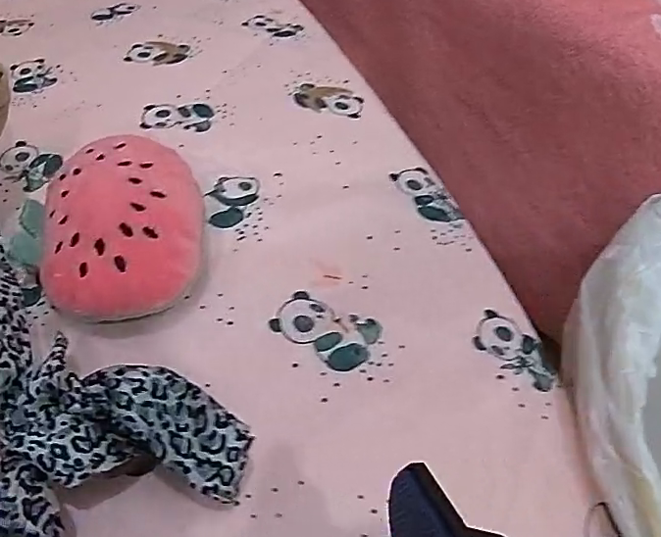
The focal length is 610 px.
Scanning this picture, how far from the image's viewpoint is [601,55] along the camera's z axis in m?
0.349

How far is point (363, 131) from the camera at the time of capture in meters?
0.286

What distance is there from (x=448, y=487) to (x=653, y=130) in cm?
28.0

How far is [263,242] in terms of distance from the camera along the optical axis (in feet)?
0.754

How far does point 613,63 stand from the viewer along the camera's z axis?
34.5 centimetres

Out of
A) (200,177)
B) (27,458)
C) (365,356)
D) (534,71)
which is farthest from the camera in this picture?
(534,71)

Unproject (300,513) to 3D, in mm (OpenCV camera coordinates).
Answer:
(-7, 69, 162)

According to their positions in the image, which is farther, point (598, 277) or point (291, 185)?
point (291, 185)

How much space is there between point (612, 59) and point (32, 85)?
0.346m

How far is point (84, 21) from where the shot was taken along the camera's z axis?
1.123 feet

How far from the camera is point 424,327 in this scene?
21.2 centimetres

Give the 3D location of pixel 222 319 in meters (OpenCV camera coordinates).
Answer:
(-0.036, 0.017, 0.202)

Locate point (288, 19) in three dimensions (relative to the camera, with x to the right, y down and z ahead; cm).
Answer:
(-2.1, -15.9, 36.7)

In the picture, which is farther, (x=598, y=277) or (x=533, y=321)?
(x=533, y=321)

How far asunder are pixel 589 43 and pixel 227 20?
9.18 inches

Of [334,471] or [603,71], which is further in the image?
[603,71]

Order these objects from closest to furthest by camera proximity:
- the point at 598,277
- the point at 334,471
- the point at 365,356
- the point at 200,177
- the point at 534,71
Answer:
the point at 334,471
the point at 365,356
the point at 598,277
the point at 200,177
the point at 534,71

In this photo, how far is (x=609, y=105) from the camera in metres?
0.357

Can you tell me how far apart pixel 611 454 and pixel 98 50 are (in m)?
0.320

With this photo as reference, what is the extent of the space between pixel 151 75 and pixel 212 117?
5.2 centimetres

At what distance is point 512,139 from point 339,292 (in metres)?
0.276

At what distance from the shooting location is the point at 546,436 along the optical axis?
189 mm

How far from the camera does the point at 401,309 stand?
0.216m
